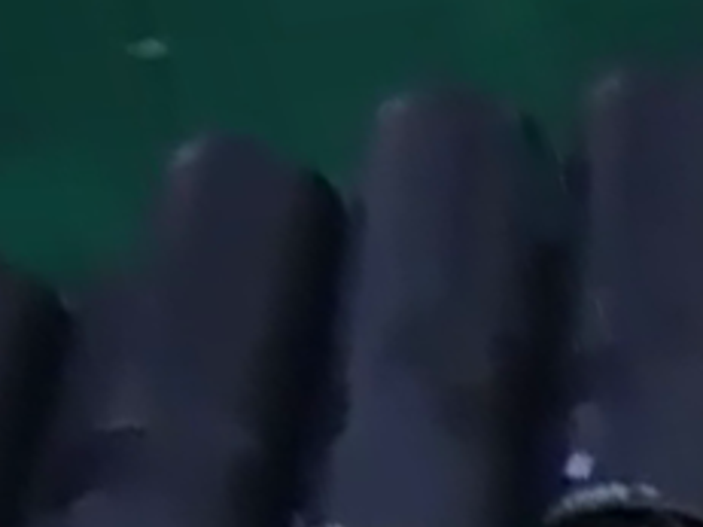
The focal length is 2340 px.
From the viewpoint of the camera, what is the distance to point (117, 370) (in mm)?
614

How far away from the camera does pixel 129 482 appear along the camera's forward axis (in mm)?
569

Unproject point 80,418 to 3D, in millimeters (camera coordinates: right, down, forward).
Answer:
(-69, 40, 599)

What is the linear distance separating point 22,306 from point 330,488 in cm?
16.2

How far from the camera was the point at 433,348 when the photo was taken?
58.6 centimetres

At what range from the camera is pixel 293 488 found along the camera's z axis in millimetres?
573

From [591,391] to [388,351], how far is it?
2.04 inches

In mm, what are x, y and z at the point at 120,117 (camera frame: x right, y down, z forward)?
(-88, -56, 901)

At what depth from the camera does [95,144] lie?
0.905m

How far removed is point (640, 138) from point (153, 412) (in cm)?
16.1

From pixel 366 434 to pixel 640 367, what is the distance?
7.1cm

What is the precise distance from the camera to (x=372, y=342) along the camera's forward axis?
58.7cm

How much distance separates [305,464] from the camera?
572 millimetres

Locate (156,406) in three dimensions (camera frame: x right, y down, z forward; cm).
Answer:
(-4.9, 3.6, 58.4)

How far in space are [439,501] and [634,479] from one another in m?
0.047

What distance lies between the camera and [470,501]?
1.849ft

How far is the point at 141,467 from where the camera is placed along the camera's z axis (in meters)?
0.572
